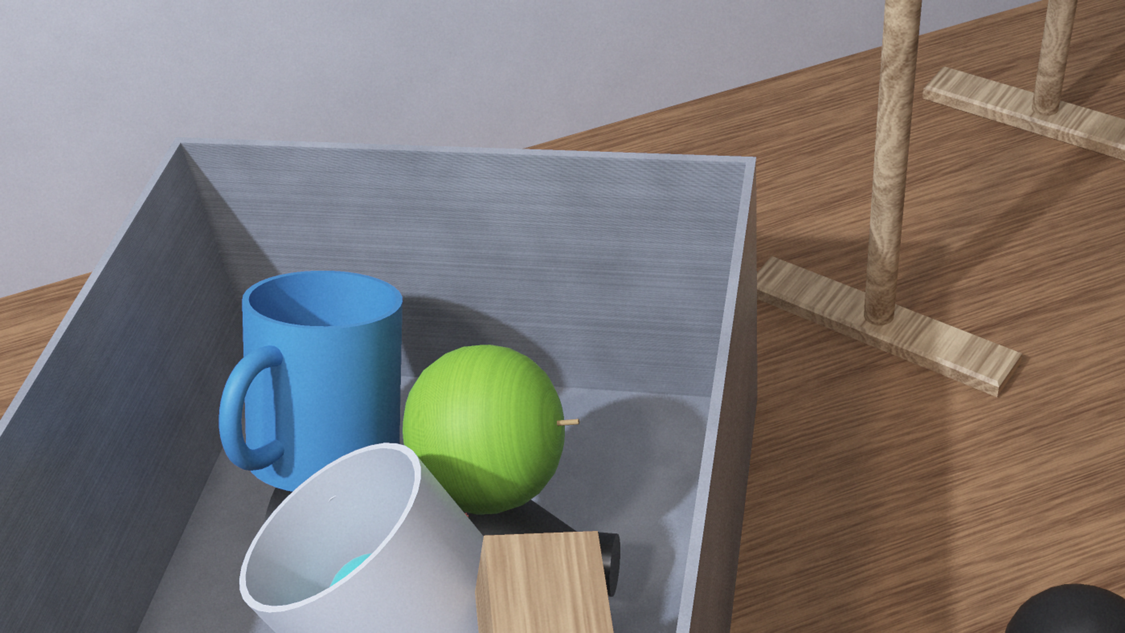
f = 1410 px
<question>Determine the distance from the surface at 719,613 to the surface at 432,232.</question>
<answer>25.5 cm</answer>
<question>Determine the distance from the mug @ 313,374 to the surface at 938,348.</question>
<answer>35.2 cm</answer>
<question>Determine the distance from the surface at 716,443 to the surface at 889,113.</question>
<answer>23.9 cm</answer>
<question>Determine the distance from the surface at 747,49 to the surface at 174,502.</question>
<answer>50.3 cm</answer>
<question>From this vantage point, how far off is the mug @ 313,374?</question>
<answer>65.3 cm</answer>
